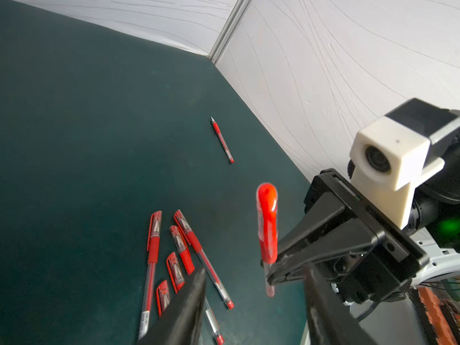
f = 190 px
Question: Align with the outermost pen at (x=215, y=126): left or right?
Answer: Left

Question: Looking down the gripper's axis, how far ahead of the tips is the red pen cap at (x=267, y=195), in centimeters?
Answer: 1.3 cm

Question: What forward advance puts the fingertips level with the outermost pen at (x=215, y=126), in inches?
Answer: 16.0 in

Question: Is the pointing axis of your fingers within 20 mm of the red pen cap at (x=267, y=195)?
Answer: No

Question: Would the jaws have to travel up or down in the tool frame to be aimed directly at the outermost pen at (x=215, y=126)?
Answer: Down

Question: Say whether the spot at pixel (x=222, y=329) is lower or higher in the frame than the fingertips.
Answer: Lower

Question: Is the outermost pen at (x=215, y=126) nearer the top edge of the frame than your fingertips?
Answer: Yes

